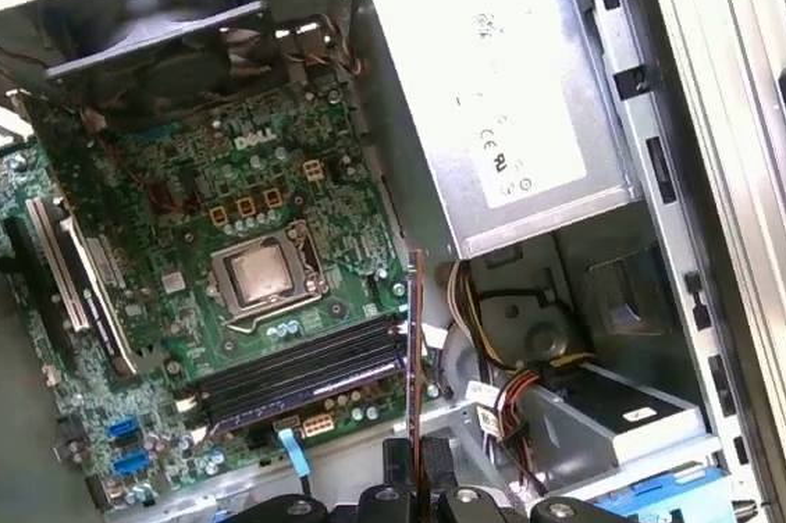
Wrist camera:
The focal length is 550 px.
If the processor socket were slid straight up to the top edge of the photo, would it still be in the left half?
yes
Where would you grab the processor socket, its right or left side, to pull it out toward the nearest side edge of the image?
left
